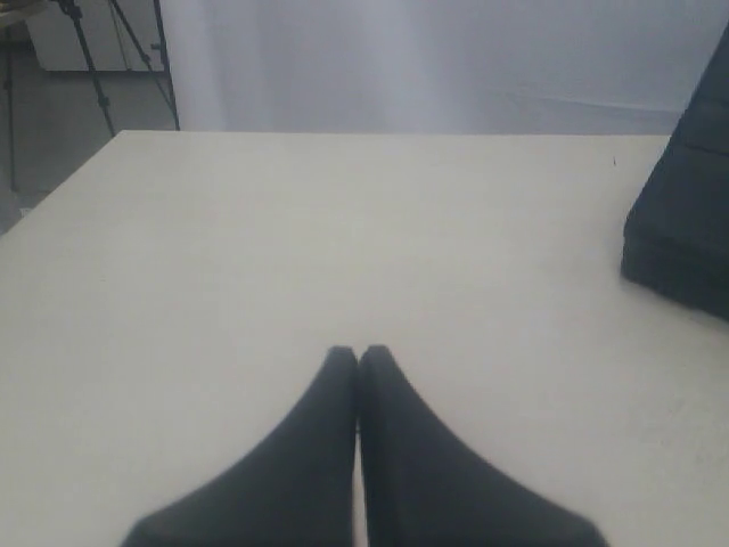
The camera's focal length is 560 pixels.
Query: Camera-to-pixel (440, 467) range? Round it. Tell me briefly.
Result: 7 cm.
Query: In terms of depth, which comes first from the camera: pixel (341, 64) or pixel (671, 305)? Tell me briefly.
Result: Looks like pixel (671, 305).
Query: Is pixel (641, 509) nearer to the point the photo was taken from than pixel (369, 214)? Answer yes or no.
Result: yes
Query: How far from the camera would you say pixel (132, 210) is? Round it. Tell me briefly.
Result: Roughly 54 cm from the viewpoint.
